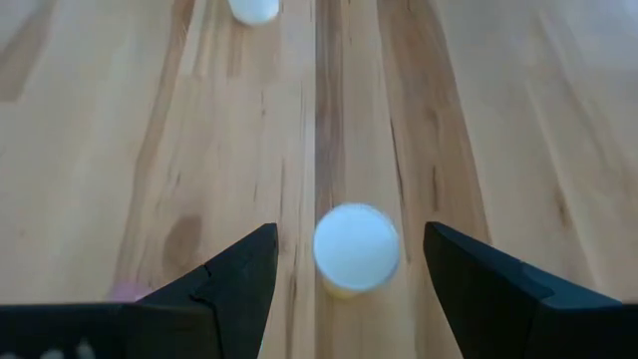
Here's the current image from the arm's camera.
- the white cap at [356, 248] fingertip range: 1.2 cm
